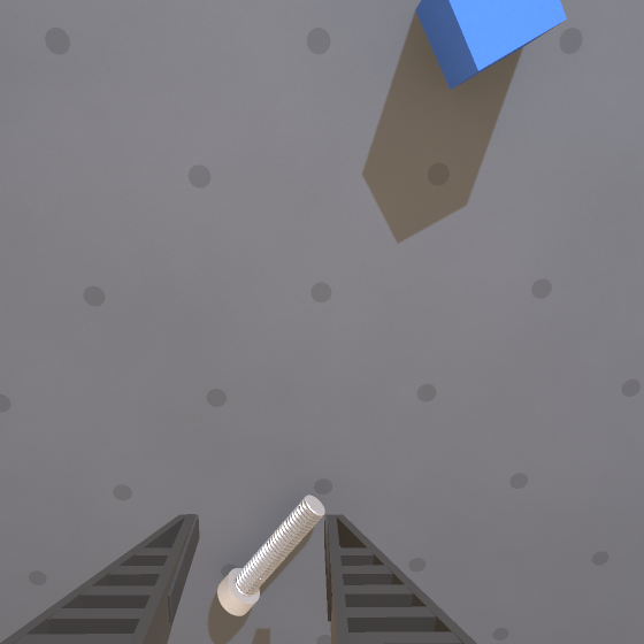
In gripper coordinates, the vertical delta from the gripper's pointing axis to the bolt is 30 mm down.
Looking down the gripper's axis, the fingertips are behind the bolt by 24 mm.
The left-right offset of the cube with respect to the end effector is 49 mm right.
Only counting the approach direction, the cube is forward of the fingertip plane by 13 mm.
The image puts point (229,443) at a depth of 145 mm.
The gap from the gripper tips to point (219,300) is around 60 mm.
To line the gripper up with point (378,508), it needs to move 34 mm right.
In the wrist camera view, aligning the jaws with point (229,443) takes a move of 13 mm left and 3 mm up.
